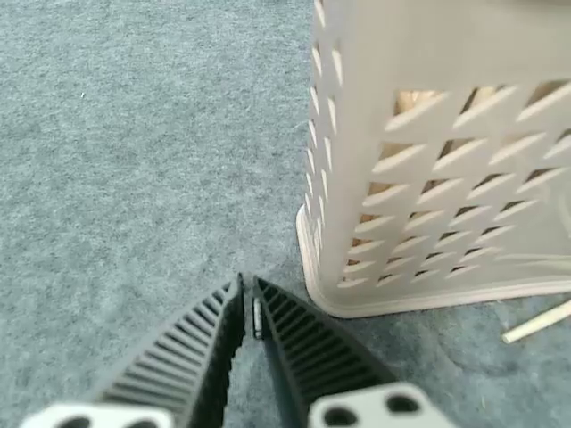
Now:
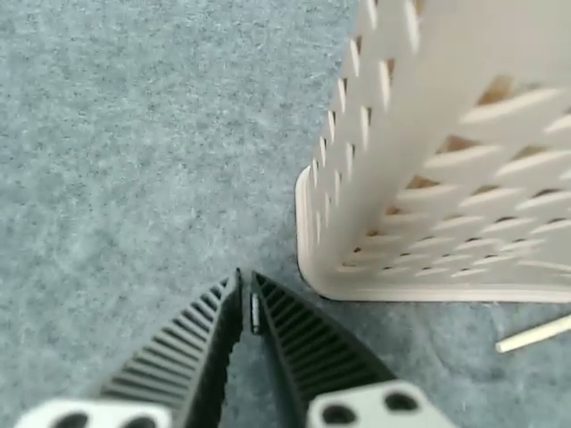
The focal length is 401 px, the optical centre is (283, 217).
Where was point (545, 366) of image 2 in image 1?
[557, 353]
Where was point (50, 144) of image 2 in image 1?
[77, 217]
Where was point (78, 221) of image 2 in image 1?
[105, 280]
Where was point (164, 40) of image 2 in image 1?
[165, 117]
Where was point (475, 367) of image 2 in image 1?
[488, 364]
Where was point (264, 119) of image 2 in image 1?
[259, 168]
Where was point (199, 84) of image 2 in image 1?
[199, 148]
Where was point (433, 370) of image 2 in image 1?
[446, 371]
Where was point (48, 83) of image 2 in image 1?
[72, 168]
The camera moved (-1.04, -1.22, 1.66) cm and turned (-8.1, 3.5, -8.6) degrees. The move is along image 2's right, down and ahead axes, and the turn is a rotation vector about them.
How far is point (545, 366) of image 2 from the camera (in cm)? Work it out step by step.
Same point in image 1: (557, 353)
Lens distortion: small
With the camera's turn undone = (557, 353) rotated by (8.1, -3.5, 8.6) degrees = (495, 323)
Parallax in x = 495 - 545 = -50 px
Pixels from centre = 495 - 283 = 212 px
Depth = (focal length * move right - pixels from centre * move ahead) / parallax = (401 * (-1.04) - 212 * 1.66) / (-50) = (-417.04 - 351.92) / (-50) = -768.96 / (-50) = 15.4 cm
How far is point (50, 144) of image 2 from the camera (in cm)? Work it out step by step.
Same point in image 1: (77, 217)
Lens distortion: small
With the camera's turn undone = (77, 217) rotated by (8.1, -3.5, 8.6) degrees = (48, 125)
Parallax in y = 125 - 144 = -19 px
Pixels from centre = 125 - 217 = -92 px
Depth = (focal length * move down - pixels from centre * move ahead) / parallax = (401 * (-1.22) - (-92) * 1.66) / (-19) = (-489.22 - (-152.72)) / (-19) = -336.5 / (-19) = 17.7 cm
